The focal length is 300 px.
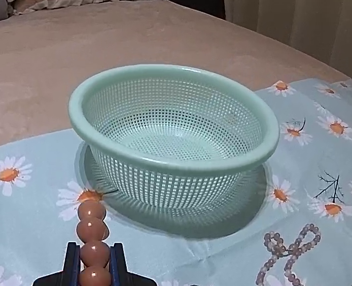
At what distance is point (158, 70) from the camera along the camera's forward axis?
0.382m

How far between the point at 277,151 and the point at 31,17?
3.543 ft

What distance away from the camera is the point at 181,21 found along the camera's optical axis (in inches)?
38.06

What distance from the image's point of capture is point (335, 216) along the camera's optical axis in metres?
0.310

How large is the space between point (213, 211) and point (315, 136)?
0.233 m

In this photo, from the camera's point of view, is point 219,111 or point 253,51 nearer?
point 219,111

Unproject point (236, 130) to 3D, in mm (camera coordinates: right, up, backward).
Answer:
(74, 15, -367)

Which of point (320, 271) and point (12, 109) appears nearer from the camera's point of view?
point (320, 271)

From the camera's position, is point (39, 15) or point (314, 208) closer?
point (314, 208)

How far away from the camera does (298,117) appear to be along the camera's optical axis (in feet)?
1.557

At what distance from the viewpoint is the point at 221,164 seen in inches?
8.95

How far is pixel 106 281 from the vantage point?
99 millimetres

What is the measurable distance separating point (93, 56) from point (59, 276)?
0.588 meters

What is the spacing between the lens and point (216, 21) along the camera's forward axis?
41.86 inches

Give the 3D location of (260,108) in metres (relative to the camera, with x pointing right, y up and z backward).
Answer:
(0.094, 0.039, -0.327)

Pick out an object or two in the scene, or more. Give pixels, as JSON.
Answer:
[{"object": "mint green mesh basket", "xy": [172, 131]}, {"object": "pale bead necklace", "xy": [285, 270]}, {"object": "orange-brown bead bracelet", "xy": [93, 280]}]

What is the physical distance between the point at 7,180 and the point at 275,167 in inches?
12.19

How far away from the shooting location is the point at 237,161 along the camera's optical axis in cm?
23.4
